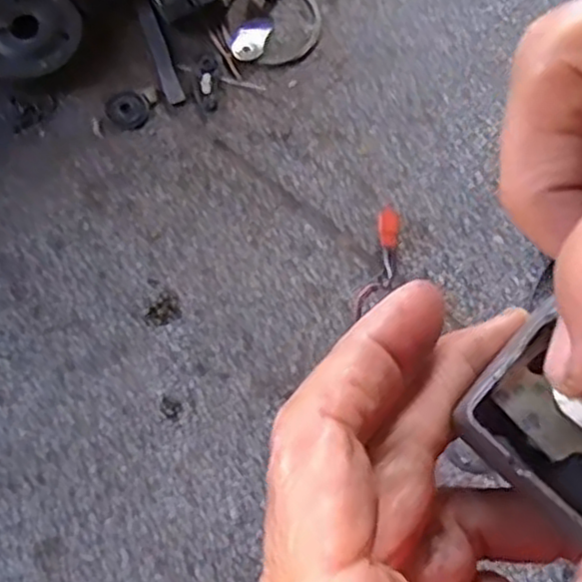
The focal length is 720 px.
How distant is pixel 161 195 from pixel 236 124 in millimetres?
103

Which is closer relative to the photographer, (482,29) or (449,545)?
(449,545)

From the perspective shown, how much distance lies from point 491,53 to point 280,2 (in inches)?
8.92

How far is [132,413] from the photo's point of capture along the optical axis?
24.55 inches

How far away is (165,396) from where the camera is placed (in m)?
0.63

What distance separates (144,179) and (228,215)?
8.8cm

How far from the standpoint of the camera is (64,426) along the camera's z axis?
0.62 meters

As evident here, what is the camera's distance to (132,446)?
0.61 metres

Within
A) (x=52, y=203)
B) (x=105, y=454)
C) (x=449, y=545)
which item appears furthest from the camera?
(x=52, y=203)

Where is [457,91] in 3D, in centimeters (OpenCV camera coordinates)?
(17.0, -20.3, 72.2)

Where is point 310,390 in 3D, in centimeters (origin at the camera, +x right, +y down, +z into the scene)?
(0.4, 1.9, 13.9)

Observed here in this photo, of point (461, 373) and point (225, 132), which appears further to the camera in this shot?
point (225, 132)

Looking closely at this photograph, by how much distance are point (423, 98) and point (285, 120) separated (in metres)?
0.14

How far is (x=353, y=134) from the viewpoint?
0.70 m

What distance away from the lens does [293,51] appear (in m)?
0.73

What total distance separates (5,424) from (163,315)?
0.16m

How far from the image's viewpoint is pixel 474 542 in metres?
0.16

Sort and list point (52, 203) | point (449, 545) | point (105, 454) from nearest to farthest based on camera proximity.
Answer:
point (449, 545) < point (105, 454) < point (52, 203)

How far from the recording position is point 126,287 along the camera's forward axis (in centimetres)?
65.6

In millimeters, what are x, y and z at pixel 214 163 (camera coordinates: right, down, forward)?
(-74, -123, 693)

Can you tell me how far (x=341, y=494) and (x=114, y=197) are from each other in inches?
23.38

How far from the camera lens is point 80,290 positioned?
656 mm
